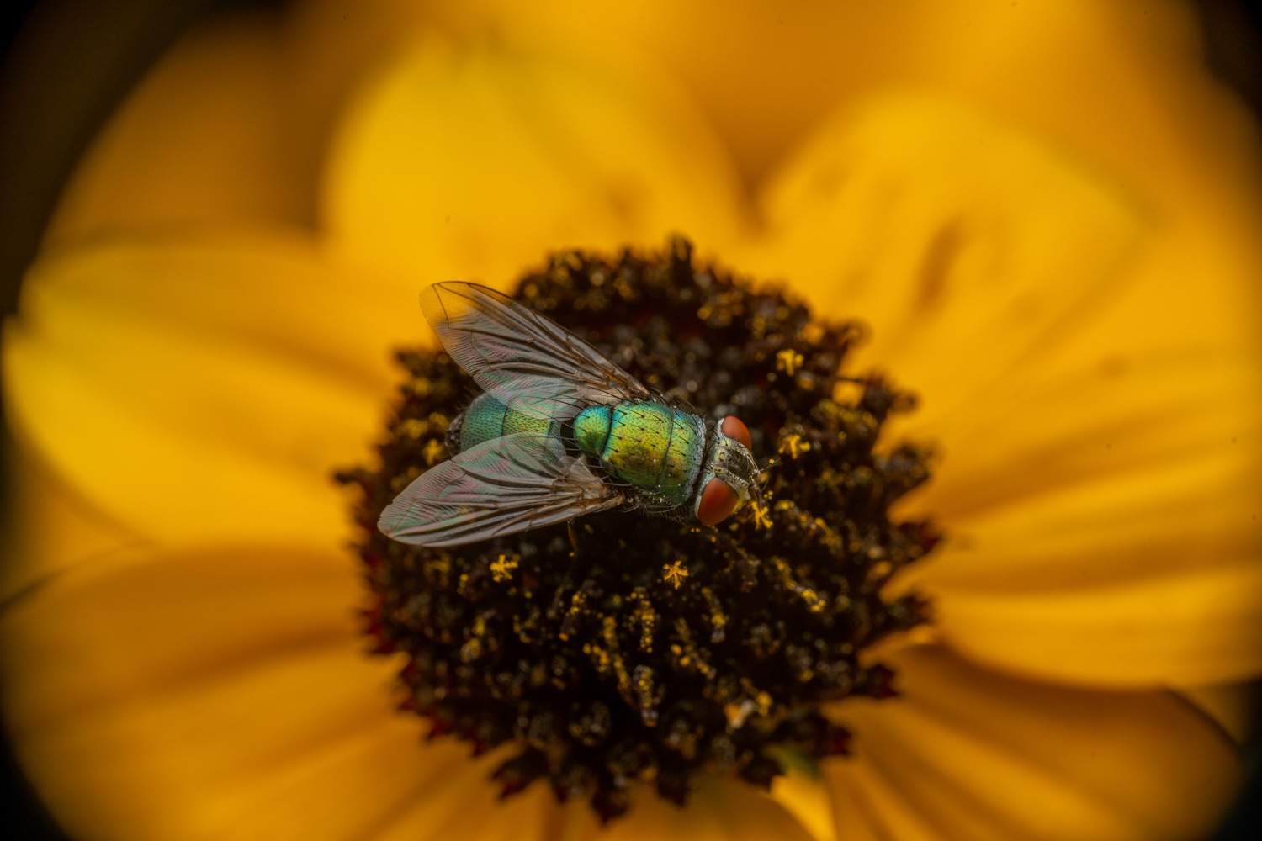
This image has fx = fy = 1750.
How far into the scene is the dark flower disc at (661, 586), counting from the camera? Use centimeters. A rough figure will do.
4

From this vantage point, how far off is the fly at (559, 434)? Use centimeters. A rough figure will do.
4

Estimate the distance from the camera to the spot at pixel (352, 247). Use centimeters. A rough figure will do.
6

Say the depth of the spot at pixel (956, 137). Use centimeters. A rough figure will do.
6

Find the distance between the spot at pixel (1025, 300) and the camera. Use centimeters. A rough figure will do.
6

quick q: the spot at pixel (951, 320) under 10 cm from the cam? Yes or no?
yes

